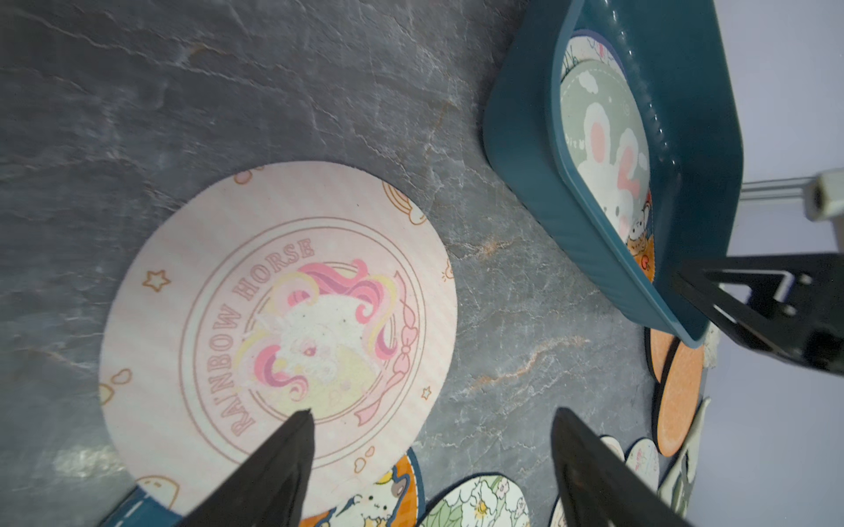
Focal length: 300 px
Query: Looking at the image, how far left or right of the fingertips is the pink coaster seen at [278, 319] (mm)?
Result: Left: 75 mm
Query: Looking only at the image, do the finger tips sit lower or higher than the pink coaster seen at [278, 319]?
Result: Lower
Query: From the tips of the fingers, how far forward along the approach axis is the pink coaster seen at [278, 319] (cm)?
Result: 5.9 cm
